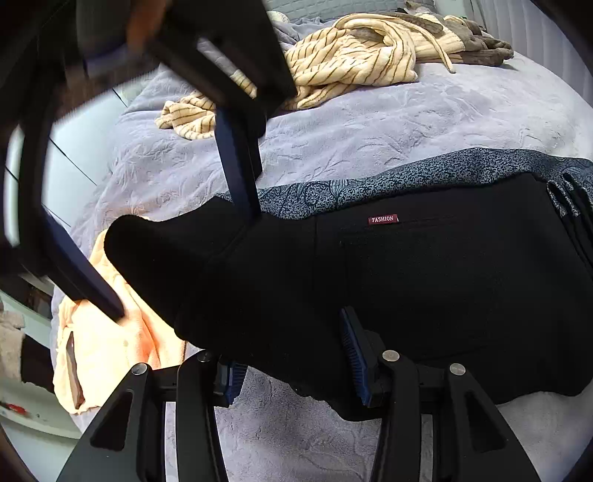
> Is a lavender bedspread visible?
Yes.
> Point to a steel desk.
I'd need a view that shows the steel desk, and this one doesn't.
> whats closer to the camera pixel (312, 225) or pixel (426, 350)
Pixel (426, 350), by the look of it.
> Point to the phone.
No phone in view, so I can't say.
> What's the range from the camera to pixel (474, 233)?
Depth: 0.13 metres.
